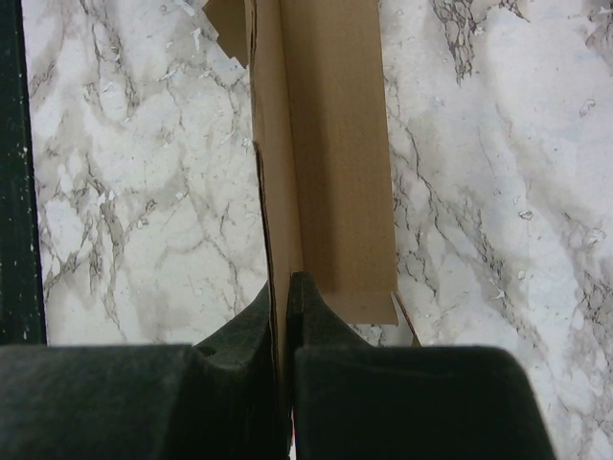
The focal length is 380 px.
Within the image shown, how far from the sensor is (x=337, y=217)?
18.5cm

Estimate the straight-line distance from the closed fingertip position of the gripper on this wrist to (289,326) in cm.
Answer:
5.6

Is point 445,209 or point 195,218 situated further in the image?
point 195,218

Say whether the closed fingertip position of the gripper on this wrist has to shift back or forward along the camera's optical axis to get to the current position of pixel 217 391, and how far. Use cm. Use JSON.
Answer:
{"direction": "back", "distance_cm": 10.8}

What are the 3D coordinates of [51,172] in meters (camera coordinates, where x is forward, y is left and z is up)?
(0.346, 0.238, 0.054)

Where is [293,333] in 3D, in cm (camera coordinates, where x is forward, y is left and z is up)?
(8.5, 0.3, -2.3)

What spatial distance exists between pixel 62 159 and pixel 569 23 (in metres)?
0.415

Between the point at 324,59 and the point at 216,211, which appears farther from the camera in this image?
the point at 216,211

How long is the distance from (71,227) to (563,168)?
15.83 inches

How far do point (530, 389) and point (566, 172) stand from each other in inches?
10.71

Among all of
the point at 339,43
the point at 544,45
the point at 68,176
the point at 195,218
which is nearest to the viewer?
the point at 339,43

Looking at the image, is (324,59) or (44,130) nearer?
(324,59)

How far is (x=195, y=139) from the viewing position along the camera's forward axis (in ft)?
1.020

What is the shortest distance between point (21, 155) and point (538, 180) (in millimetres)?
441

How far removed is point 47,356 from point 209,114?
299 millimetres

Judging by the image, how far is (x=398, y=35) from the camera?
0.888 feet

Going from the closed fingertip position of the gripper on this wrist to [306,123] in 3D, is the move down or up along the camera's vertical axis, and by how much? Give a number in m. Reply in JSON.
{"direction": "up", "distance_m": 0.071}

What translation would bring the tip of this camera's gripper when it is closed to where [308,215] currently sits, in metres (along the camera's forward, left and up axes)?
(0.038, -0.007, 0.026)

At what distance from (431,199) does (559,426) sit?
181 millimetres

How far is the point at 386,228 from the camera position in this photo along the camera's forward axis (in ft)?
0.597

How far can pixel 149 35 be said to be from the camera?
12.44 inches

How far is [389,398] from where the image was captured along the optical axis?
1.23 inches

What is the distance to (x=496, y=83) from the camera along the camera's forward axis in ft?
0.846

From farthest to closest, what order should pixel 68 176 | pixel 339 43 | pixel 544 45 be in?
pixel 68 176 → pixel 544 45 → pixel 339 43

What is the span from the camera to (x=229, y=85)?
0.991ft

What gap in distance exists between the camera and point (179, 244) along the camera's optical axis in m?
0.318

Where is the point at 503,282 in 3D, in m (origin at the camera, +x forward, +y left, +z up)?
(0.263, -0.137, -0.035)
